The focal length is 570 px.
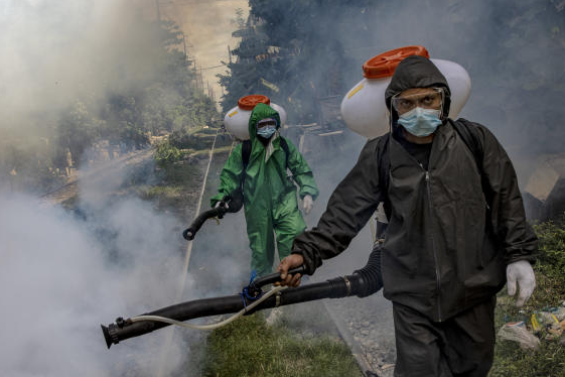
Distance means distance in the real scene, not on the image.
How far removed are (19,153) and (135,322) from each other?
14.0m

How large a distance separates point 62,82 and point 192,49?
115 ft

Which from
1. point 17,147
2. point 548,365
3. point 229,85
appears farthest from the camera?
point 229,85

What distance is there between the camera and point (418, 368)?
9.58ft

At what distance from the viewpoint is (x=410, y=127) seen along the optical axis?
2.90 meters

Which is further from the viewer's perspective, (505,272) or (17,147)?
(17,147)

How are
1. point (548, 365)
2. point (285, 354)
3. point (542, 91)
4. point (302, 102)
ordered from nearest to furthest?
1. point (548, 365)
2. point (285, 354)
3. point (542, 91)
4. point (302, 102)

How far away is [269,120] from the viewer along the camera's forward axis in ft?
17.9

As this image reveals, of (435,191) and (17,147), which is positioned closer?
(435,191)

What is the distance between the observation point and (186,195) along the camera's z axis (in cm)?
1611

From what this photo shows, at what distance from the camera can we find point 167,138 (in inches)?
1362

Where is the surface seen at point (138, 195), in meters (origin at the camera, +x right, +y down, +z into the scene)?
(-4.17, 0.20, 16.29)

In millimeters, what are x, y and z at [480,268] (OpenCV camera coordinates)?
(988, 403, 2874)

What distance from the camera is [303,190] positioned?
5683 millimetres

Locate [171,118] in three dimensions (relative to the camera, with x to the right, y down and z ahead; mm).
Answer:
(-6407, -4003, 32839)

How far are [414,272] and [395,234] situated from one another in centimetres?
22

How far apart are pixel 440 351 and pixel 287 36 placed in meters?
15.9

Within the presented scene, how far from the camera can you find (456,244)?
9.16ft

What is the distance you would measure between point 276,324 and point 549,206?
143 inches

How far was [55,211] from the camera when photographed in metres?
8.56

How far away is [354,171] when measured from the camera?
309 centimetres

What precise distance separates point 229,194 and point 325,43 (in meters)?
11.7

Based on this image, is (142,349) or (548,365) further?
(142,349)
